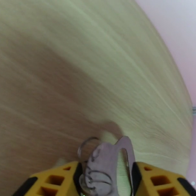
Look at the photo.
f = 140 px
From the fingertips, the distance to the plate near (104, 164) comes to 0.005 m.
